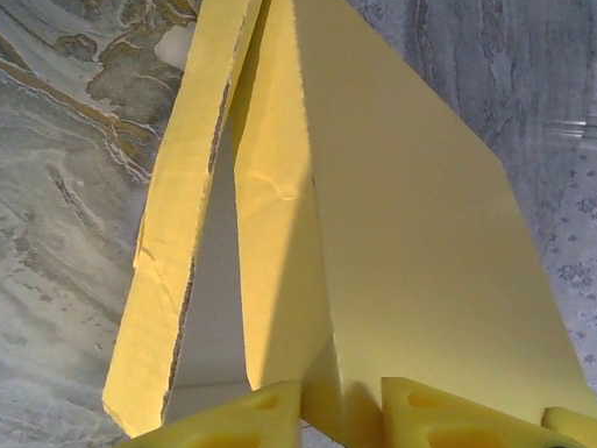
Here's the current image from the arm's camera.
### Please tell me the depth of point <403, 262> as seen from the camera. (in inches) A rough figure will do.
It's about 5 in away.

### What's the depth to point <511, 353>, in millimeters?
It's roughly 166 mm from the lens.

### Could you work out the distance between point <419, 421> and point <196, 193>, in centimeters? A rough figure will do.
approx 7 cm

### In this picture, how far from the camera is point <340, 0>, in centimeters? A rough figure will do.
That's 15 cm.

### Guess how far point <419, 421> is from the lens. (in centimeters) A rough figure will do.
Point <419, 421> sits about 7 cm away.

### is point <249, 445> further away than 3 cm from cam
yes

